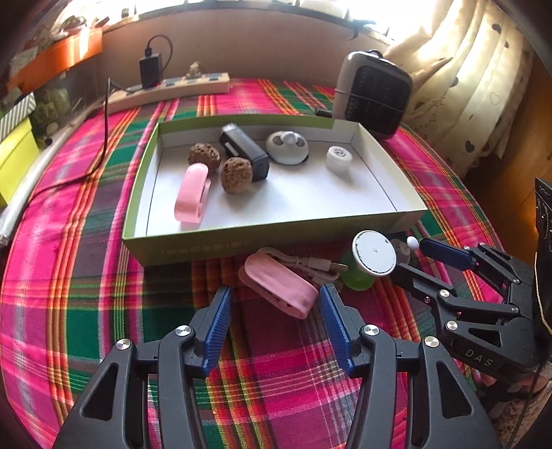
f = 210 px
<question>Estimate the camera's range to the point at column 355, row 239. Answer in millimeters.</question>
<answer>Roughly 130 millimeters from the viewpoint.</answer>
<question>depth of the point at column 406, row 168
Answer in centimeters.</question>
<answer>Approximately 26.2 centimeters.</answer>
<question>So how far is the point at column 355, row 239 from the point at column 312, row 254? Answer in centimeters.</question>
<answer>I get 3.6 centimeters.</answer>
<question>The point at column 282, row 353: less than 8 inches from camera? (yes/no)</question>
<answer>Yes.</answer>
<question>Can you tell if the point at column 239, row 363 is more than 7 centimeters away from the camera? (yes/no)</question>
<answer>Yes.</answer>
